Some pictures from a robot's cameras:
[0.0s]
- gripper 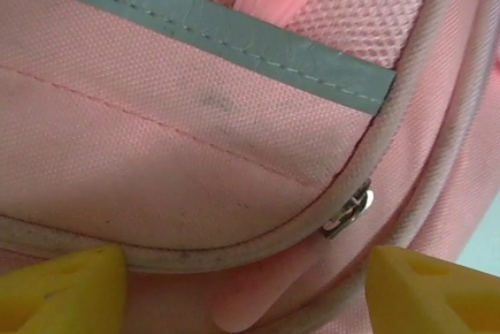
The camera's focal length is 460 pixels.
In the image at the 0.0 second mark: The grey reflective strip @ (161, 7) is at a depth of 93 mm.
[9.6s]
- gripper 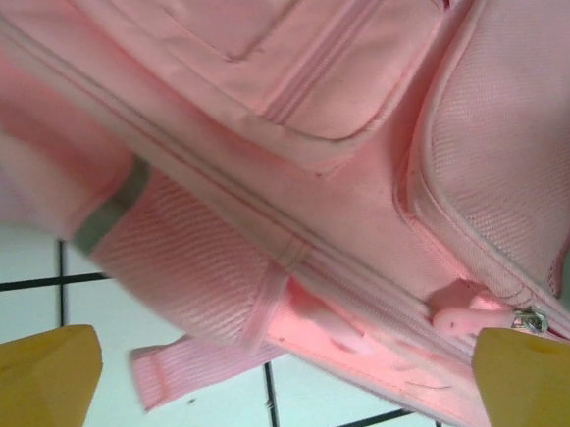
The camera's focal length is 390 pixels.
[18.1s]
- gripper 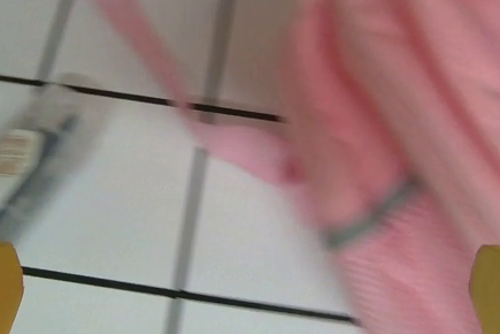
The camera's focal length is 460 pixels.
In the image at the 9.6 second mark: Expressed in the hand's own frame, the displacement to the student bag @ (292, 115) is 3 mm right, 39 mm up and 73 mm forward.
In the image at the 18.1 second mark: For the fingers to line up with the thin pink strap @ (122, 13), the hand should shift 75 mm left.
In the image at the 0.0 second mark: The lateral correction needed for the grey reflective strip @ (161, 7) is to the left.
